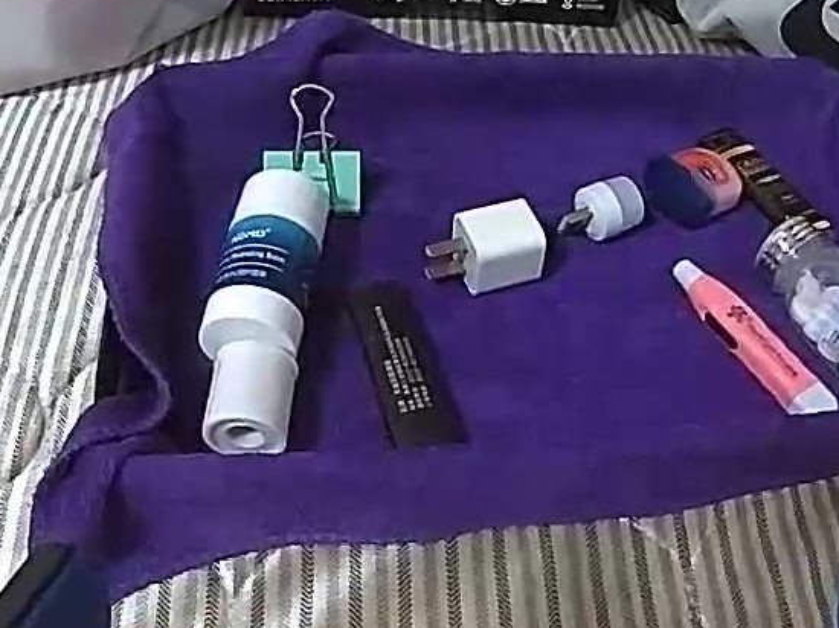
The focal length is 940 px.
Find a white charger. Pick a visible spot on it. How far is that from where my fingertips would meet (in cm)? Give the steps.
Where the fingertips would meet: at (472, 535), depth: about 13.1 cm
White charger: at (488, 246), depth: about 35.3 cm
Forward = object depth - fingertip depth = 35.3 - 13.1 = 22.2 cm
Right of the fingertips: about 0.6 cm
Down from the fingertips: about -5.2 cm
Straight-line distance = sqrt(forward^2 + right^2 + down^2) = sqrt(22.2^2 + 0.6^2 + (-5.2)^2) = 22.8 cm
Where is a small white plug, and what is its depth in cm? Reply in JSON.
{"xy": [607, 209], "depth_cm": 37.9}
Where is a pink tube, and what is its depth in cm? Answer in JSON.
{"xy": [748, 333], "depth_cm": 35.1}
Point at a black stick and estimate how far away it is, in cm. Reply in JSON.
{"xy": [405, 362], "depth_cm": 33.1}
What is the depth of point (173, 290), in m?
0.348
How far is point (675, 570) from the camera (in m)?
0.302
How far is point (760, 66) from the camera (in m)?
0.437
